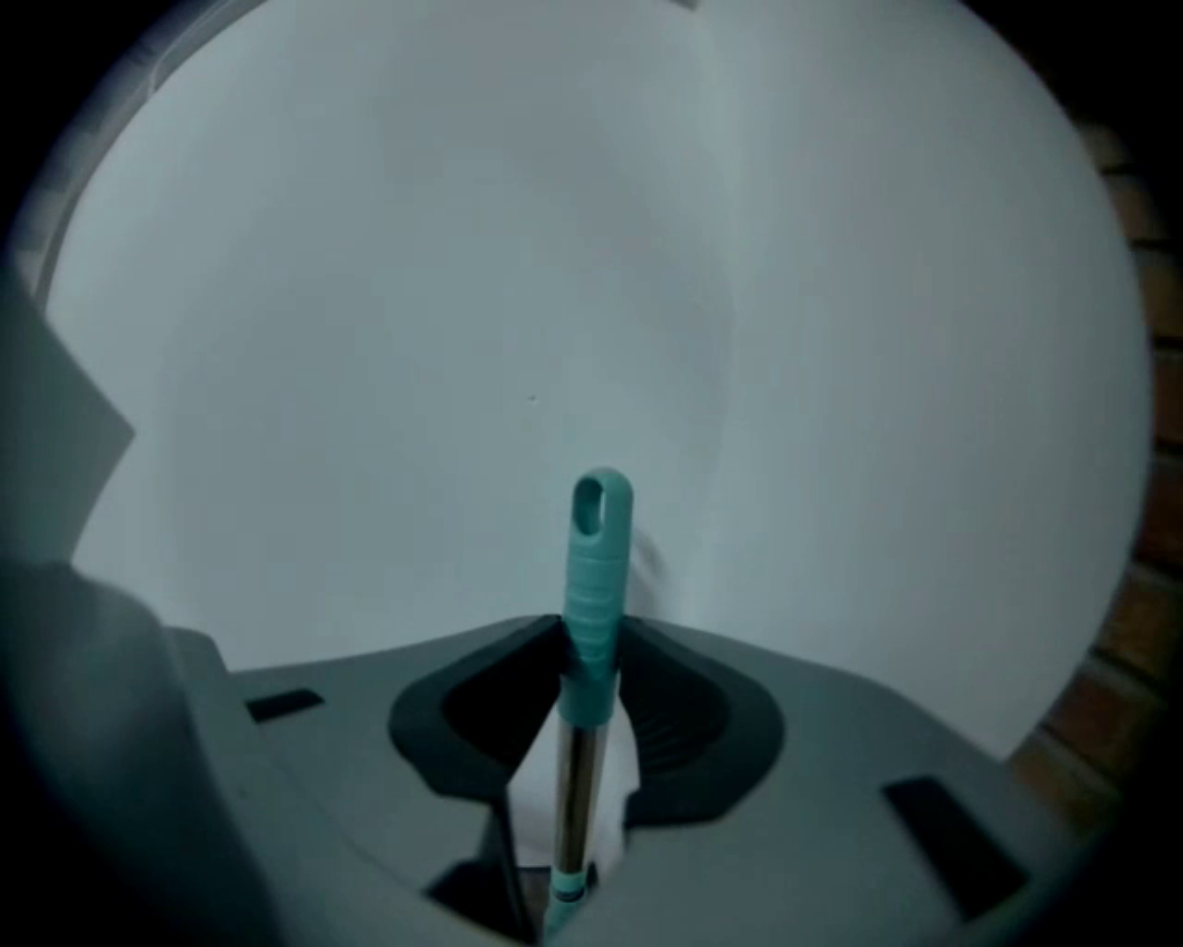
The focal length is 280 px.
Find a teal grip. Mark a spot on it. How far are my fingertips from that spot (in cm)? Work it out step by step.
Where the fingertips would meet: at (576, 604), depth ≈ 10.7 cm
Teal grip: at (597, 548), depth ≈ 9.5 cm
Ahead = object depth - fingertip depth = 9.5 - 10.7 = -1.2 cm
Right of the fingertips ≈ 0.9 cm
Down from the fingertips ≈ -2.7 cm
Total distance = √(ahead² + right² + down²) = √((-1.2)² + 0.9² + (-2.7)²) = 3.1 cm
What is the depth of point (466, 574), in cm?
12.0
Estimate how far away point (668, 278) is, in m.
0.108
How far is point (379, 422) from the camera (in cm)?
10.4
